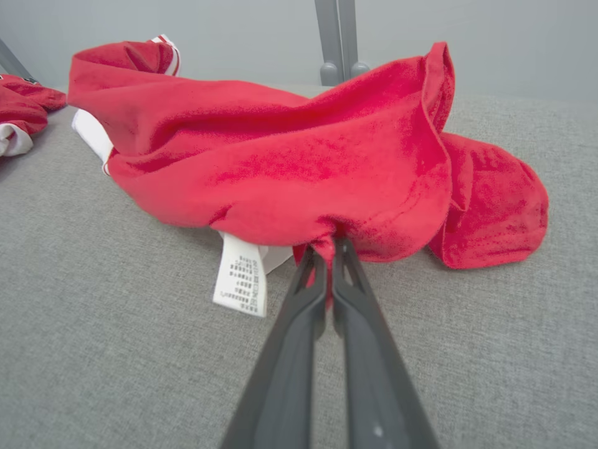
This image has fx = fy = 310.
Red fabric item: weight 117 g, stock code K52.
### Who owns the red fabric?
The photo doesn't show who owns it, so I can't tell.

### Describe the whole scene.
A dark two-fingered gripper reaches in from the bottom and holds a crumpled red fabric item with a white printed label hanging from it. Underneath is a grey textured surface, with a plain light grey area behind it. More red and white fabric is partly visible at the left edge.

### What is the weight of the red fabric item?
The red fabric item weighs 117 g.

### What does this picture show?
A gripper is pinching a piece of red fabric with a white label over a grey surface.

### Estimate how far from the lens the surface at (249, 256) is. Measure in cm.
12.8

